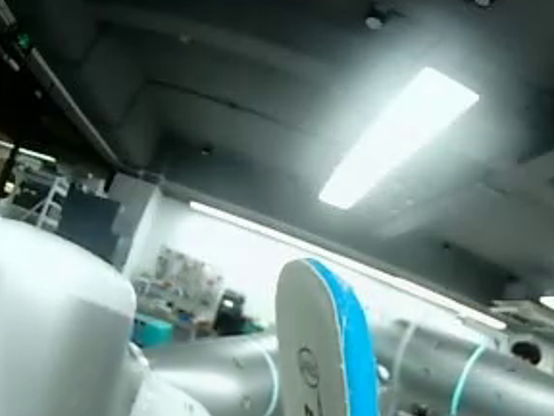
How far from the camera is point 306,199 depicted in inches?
182.90

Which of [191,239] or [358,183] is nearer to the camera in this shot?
[358,183]

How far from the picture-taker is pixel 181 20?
2753 mm

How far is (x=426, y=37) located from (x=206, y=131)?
2626mm

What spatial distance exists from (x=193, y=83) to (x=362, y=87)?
153.5cm

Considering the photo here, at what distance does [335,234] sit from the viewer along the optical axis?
4.545 m

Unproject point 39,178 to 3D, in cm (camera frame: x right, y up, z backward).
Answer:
(-234.8, 45.2, -355.3)

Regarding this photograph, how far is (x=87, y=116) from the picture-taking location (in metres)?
3.835

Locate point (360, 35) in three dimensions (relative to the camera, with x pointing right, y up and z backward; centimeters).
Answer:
(45.8, 110.3, -235.9)

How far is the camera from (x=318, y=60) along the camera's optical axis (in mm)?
2708

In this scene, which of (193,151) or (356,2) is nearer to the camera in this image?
(356,2)

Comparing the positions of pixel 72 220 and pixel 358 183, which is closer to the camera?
pixel 72 220

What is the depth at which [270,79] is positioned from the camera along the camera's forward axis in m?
3.075

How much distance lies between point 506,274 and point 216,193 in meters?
3.575

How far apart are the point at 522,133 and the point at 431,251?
2323 mm

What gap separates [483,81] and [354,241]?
263.3 cm

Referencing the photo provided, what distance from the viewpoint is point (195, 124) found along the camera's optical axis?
416.0 cm

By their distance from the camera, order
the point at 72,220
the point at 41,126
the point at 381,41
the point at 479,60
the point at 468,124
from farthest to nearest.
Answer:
1. the point at 41,126
2. the point at 468,124
3. the point at 381,41
4. the point at 479,60
5. the point at 72,220

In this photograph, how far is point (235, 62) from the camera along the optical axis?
9.948 feet

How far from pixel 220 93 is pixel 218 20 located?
886 millimetres

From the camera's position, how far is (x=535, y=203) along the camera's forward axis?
109.62 inches

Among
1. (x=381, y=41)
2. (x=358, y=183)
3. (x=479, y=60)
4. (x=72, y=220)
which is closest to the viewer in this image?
(x=72, y=220)

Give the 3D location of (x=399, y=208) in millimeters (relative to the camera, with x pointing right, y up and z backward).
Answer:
(1190, 14, -3901)
